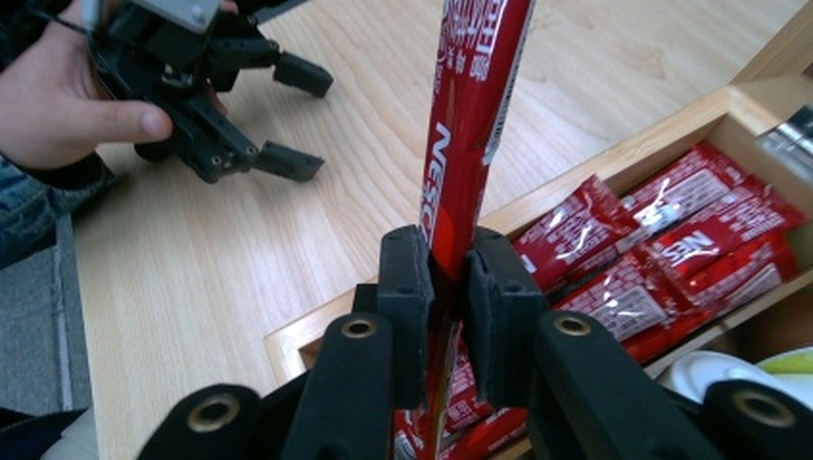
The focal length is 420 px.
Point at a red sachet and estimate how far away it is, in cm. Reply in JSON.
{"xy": [583, 234], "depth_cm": 15.7}
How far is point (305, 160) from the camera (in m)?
0.266
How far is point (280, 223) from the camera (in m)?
0.280
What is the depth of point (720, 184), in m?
0.181
